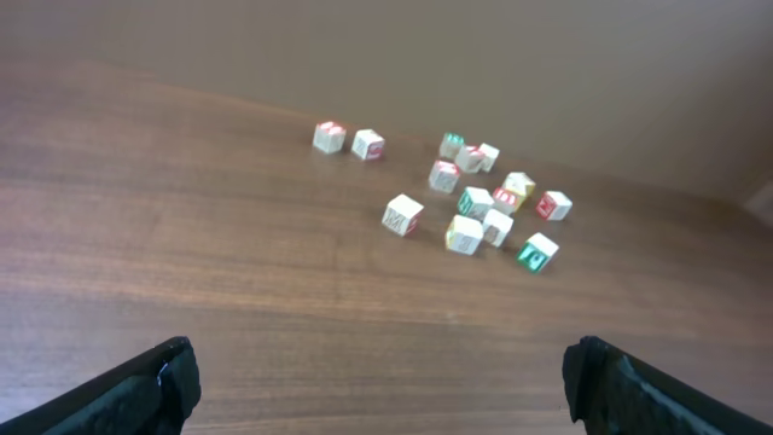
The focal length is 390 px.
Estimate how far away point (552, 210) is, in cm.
54.8
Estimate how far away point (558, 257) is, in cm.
48.3
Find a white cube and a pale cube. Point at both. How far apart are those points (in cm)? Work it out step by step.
White cube: at (465, 228), depth ≈ 42.1 cm
Pale cube: at (329, 133), depth ≈ 50.8 cm
Offset across the image ≈ 20.0 cm
Depth offset = 50.8 − 42.1 = 8.7 cm
Total distance = √(offset across the image² + depth offset²) = √(20.0² + 8.7²) = 21.8 cm
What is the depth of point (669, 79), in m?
0.661
